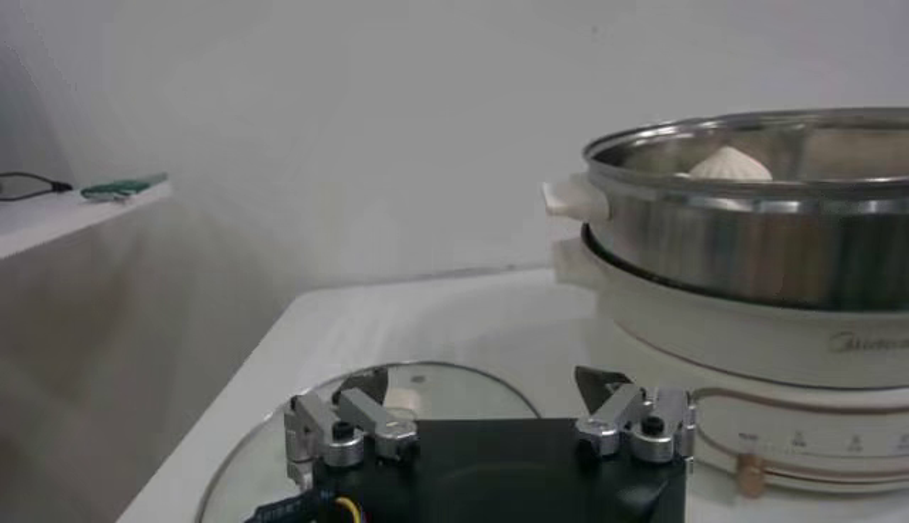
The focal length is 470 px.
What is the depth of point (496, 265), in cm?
72.8
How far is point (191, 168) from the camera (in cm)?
68.7
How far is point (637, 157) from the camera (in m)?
0.449
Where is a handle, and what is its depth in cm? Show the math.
Location: (575, 201)
Edges: (543, 197), (605, 197)
Size in pixels = 605 - 543 = 62 px
Physical size ~ 4.9 cm
Depth = focal length * physical size / size in pixels = 470 * 4.9 / 62 = 37.1 cm
